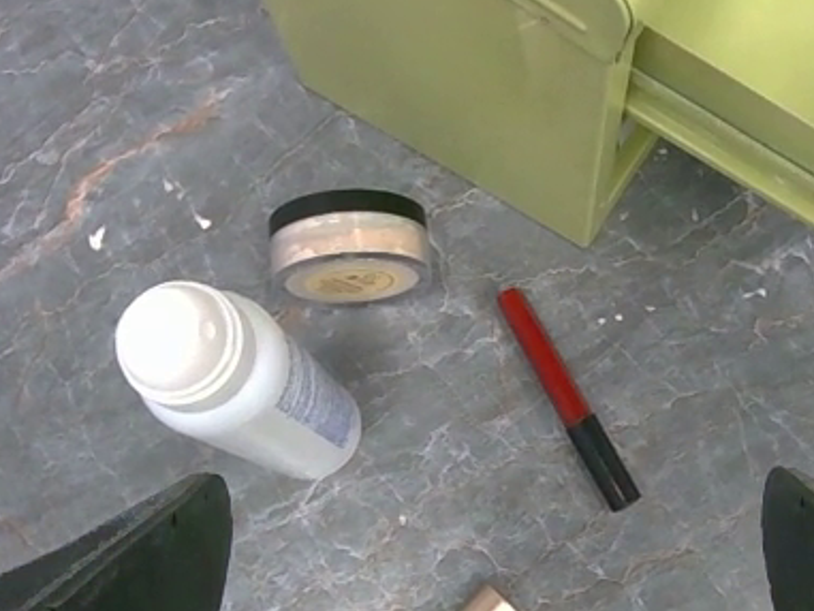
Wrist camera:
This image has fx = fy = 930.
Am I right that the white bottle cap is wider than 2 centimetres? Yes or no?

Yes.

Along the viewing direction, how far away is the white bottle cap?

Roughly 23.4 centimetres.

